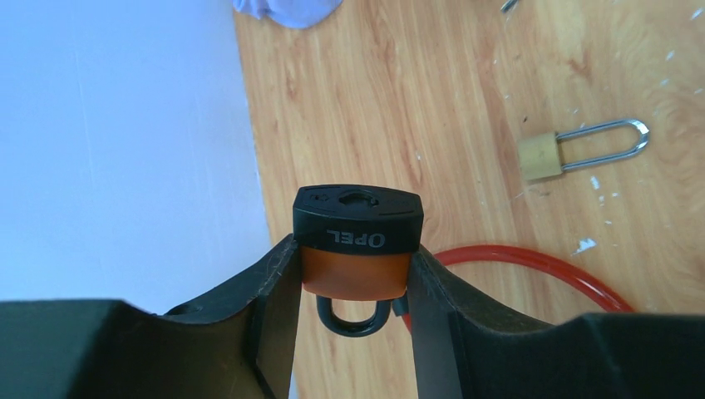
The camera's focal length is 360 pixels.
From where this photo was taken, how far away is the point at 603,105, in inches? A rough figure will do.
9
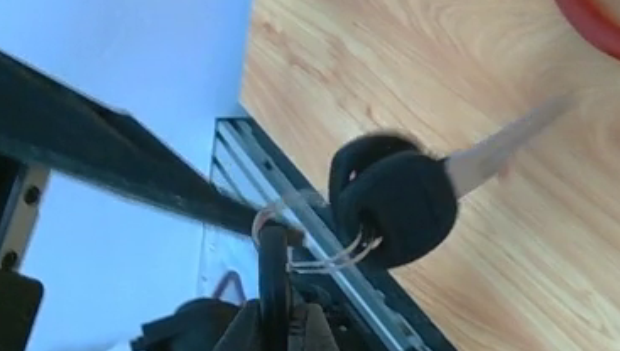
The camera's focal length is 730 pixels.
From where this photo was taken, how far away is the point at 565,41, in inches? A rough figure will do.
13
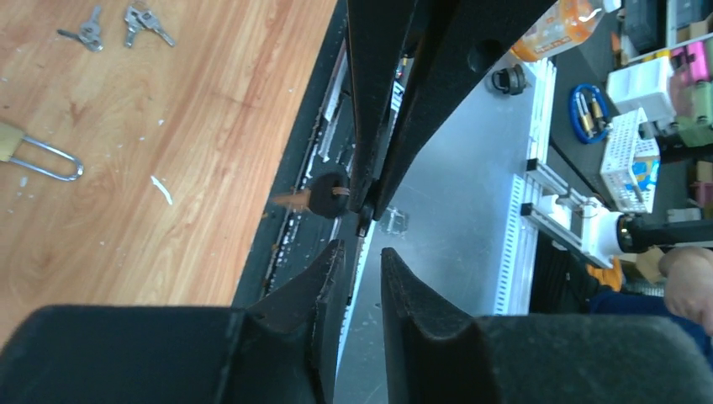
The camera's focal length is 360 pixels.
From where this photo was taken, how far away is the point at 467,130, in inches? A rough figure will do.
28
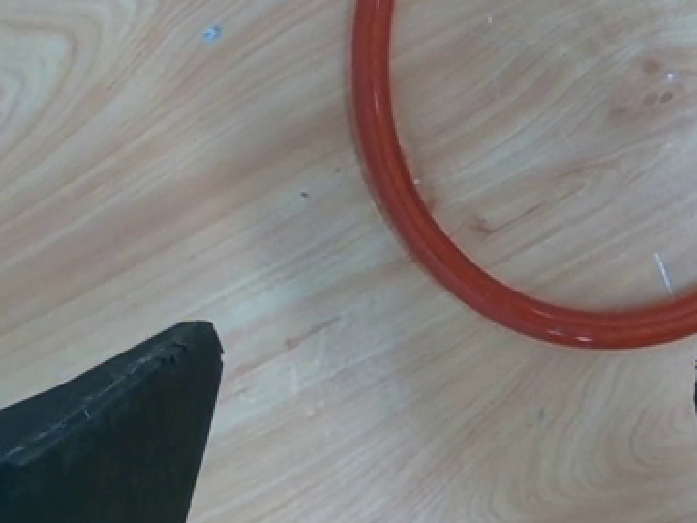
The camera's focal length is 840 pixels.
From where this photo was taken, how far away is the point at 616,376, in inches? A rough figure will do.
11
